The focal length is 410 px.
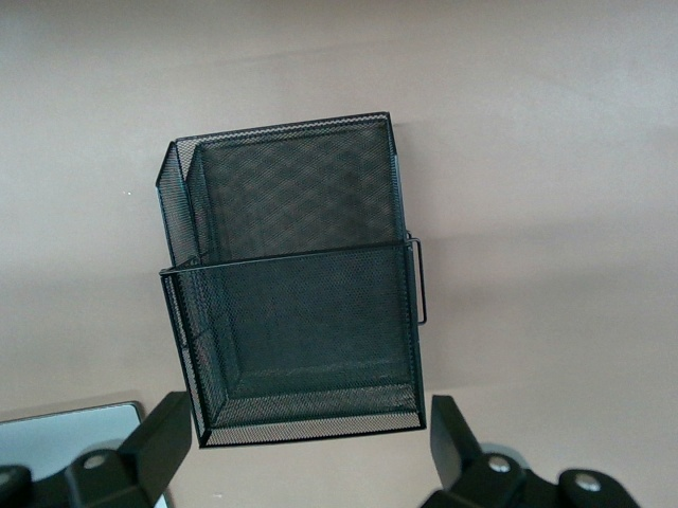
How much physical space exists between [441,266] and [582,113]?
0.836ft

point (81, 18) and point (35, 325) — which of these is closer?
point (81, 18)

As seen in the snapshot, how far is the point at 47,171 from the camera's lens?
54.0cm

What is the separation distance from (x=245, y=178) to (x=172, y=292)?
0.605ft

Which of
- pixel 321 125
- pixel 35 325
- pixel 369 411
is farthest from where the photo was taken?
pixel 35 325

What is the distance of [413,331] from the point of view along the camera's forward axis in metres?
0.423

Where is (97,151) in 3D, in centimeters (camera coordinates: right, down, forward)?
(-31.9, -13.6, 53.2)

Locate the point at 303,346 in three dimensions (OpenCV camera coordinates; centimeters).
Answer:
(-5.3, 12.7, 57.1)

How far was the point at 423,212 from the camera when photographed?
0.533m

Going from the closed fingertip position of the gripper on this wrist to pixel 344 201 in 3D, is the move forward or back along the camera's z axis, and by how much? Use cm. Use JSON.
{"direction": "forward", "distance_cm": 36.8}

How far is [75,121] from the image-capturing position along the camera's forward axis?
52.6 centimetres

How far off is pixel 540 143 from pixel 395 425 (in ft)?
1.255

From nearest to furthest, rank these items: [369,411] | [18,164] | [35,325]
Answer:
[369,411] → [18,164] → [35,325]

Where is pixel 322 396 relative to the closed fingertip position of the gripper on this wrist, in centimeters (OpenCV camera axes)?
(-1.3, 11.5, 34.4)

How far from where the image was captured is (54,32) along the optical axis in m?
0.506

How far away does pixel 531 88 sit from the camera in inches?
19.61

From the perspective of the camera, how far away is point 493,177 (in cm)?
52.0

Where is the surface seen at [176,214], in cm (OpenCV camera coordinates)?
(-17.7, -4.4, 43.8)

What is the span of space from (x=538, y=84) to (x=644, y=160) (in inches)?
6.56

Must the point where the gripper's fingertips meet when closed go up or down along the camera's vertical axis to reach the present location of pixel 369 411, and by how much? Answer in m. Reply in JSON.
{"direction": "down", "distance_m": 0.115}

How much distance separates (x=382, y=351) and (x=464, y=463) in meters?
0.462

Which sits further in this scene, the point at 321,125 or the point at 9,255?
the point at 9,255

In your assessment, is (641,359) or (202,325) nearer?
(202,325)

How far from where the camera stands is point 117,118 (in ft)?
1.716

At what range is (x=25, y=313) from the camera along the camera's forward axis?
58.0 centimetres

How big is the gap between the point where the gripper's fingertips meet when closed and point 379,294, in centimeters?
39.4

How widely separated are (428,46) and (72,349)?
63.8 centimetres
